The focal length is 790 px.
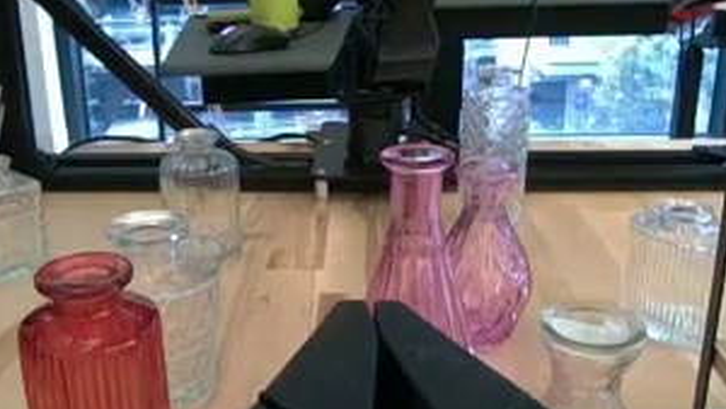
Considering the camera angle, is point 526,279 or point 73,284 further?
point 526,279

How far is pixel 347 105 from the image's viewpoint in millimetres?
732

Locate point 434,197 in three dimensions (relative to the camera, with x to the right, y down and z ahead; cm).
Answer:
(3.3, -0.4, 37.5)

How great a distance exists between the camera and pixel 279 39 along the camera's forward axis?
116.5 cm

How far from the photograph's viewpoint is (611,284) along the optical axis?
1.896ft

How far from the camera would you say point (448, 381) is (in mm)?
79

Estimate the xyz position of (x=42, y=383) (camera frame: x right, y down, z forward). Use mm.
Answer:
(-112, 63, 268)

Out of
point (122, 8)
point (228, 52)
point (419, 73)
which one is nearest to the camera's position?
point (419, 73)

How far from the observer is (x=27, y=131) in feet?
2.479

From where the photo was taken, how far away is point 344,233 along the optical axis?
0.665m

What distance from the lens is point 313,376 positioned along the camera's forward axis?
7.9 cm

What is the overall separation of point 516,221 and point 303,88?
0.615m

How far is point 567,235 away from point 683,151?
0.251 m

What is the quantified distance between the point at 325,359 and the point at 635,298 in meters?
0.477

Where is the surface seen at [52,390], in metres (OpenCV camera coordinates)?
(-0.109, 0.065, 0.267)

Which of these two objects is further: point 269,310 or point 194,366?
point 269,310

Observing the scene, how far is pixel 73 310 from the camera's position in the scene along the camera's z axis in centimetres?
26.8

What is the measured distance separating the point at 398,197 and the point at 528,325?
18.3cm

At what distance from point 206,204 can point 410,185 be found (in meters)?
0.268

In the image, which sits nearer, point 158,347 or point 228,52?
point 158,347

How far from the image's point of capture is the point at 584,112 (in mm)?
2894

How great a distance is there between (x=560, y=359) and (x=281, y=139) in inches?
25.66

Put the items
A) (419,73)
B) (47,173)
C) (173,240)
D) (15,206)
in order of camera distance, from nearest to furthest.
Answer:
(173,240)
(15,206)
(419,73)
(47,173)
